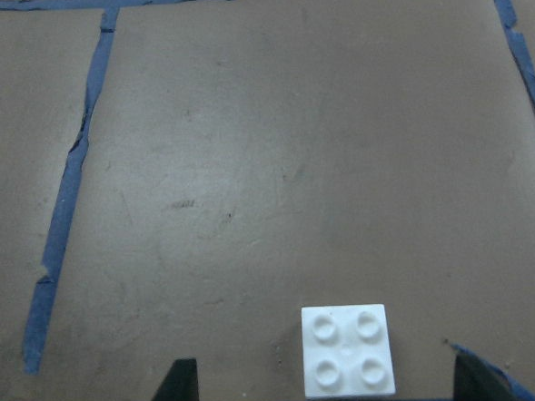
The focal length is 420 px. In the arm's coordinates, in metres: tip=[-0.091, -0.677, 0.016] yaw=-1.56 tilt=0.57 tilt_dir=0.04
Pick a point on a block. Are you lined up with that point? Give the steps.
Block: at (346, 342)
Spot straight below the gripper: (324, 370)
Offset right in the picture ≈ 0.008 m
Offset up in the picture ≈ 0.008 m
Picture right, in the arm's axes = (cos(yaw), sin(yaw)) = (cos(-1.56), sin(-1.56)) = (0.011, -1.000)
Picture up, in the arm's axes = (-sin(yaw), cos(yaw)) = (1.000, 0.011)
Move = offset right * picture right + offset up * picture up = 0.008 * (0.011, -1.000) + 0.008 * (1.000, 0.011) = (0.008, -0.008) m
Target = tip + move = (-0.091, -0.677) + (0.008, -0.008) = (-0.083, -0.685) m
Length of the move = sqrt(0.008^2 + (-0.008)^2) = 0.011 m
Lined up (within 0.02 m)? 0.011 < 0.02, so yes
